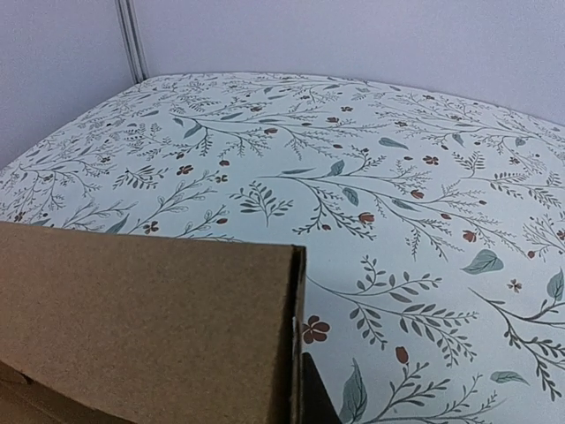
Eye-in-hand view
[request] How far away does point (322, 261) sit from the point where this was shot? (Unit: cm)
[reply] approx. 18.2 centimetres
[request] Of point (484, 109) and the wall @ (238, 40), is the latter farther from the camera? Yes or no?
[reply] yes
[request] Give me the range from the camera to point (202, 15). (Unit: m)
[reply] approx. 0.498 metres
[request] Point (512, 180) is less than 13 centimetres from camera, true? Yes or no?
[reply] no
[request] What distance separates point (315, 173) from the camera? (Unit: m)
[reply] approx. 0.255 metres
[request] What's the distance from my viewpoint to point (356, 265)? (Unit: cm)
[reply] approx. 17.8 centimetres
